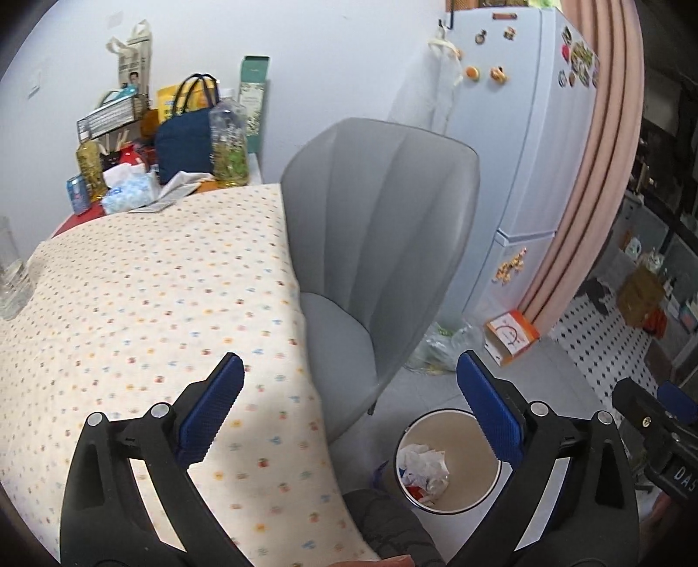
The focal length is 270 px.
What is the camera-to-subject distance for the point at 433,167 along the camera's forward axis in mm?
443

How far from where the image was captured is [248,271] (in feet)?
1.056

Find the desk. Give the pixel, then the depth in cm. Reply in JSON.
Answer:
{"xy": [144, 305], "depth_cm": 25.6}

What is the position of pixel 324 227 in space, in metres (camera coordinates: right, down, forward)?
(-0.058, -0.124, 0.643)

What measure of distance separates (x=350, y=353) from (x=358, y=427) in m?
0.442

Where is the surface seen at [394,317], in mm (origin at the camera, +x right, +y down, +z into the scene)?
(90, 76, 518)

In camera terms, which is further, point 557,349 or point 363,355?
point 557,349

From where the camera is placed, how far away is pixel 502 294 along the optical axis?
1040mm

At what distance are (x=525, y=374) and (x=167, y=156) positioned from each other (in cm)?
159.1

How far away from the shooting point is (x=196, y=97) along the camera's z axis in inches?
21.58

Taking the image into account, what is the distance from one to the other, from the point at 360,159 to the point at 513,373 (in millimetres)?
1126

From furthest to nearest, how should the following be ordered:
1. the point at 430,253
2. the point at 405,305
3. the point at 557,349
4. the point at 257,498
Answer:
the point at 557,349
the point at 405,305
the point at 430,253
the point at 257,498

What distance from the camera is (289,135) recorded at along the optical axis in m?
0.889

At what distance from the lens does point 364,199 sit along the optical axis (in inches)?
22.65

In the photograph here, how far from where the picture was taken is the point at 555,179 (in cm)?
71.7

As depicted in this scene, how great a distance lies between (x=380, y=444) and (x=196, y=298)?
812 mm

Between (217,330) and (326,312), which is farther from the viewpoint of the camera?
(326,312)

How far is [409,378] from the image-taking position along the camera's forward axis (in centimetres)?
101.4
